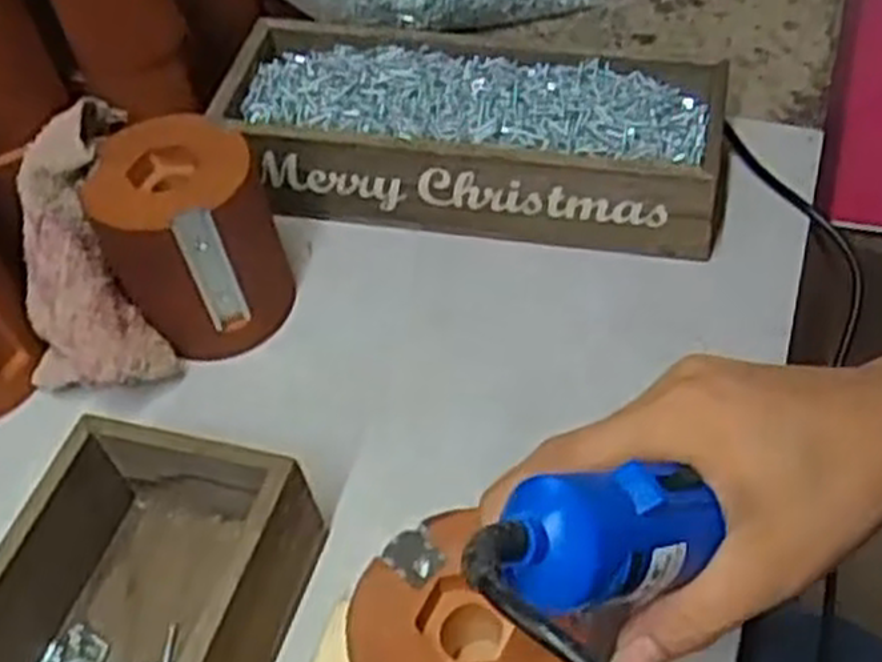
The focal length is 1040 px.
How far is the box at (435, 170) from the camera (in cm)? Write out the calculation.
Edges: (208, 111), (723, 163)
Physical span ≈ 29.7 cm
Apparent span = √((723 - 208)² + (163 - 111)²) = 518 px
Distance from the camera = focal length · physical span / apparent span = 1040 · 29.7 / 518 = 59.6 cm
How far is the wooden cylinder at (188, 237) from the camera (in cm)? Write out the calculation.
Edges: (145, 120), (231, 357)
Physical span ≈ 12.8 cm
Apparent span = √((231 - 145)² + (357 - 120)²) = 252 px
Distance from the camera = focal length · physical span / apparent span = 1040 · 12.8 / 252 = 52.8 cm
